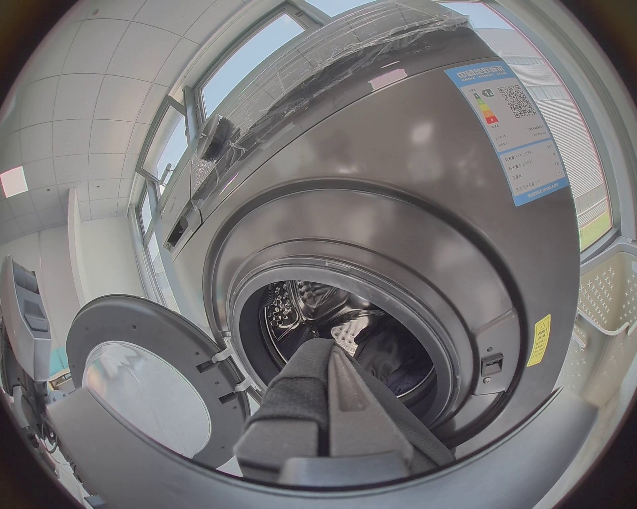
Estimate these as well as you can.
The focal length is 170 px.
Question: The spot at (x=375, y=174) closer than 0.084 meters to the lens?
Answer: No.

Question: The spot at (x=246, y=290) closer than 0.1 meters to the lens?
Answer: No.

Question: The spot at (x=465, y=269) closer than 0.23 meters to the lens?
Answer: Yes.

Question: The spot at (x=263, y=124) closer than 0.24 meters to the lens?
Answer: Yes.

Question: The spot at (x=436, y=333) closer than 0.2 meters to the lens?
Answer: Yes.

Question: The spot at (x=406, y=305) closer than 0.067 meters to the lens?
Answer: No.

